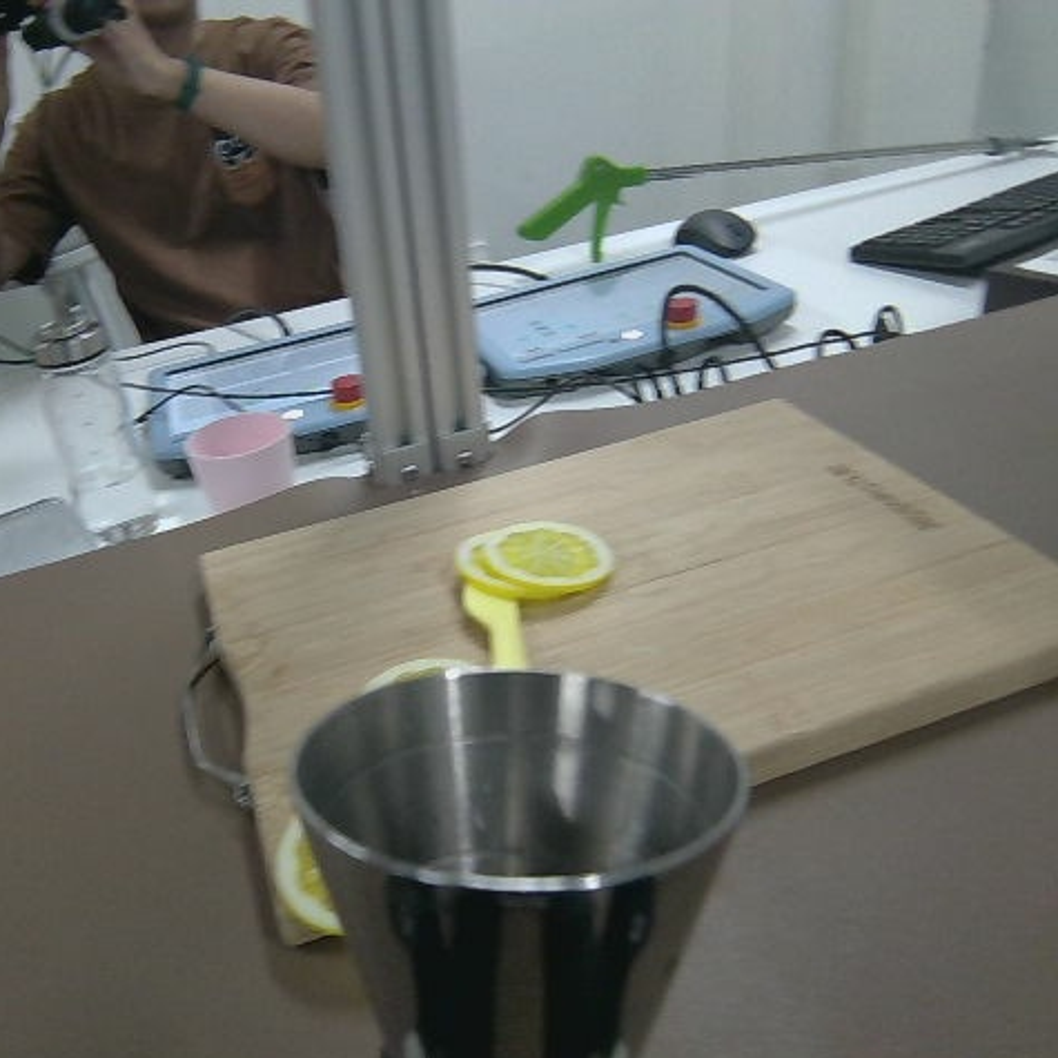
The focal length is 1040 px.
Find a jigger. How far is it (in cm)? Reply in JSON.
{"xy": [520, 829], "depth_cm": 20.2}
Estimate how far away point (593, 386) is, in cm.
89.7
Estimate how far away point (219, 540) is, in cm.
56.3
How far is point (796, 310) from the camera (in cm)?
100.3
